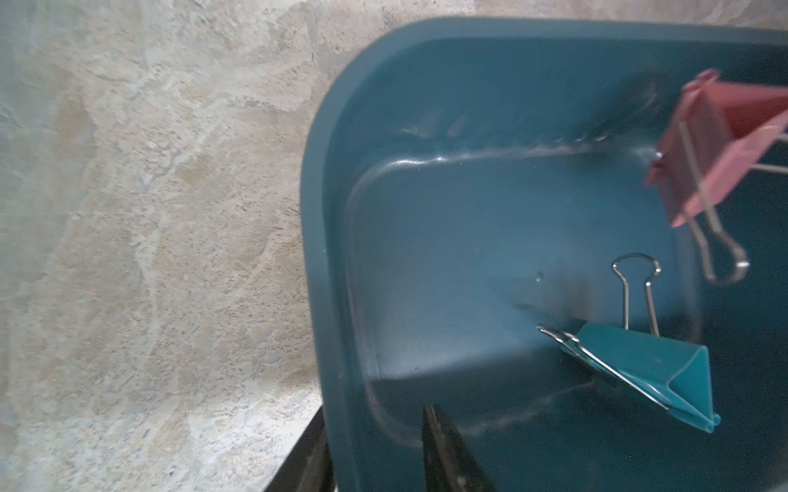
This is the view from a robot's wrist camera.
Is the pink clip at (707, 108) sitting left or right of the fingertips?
Right.

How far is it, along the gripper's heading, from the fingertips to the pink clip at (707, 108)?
55 mm.

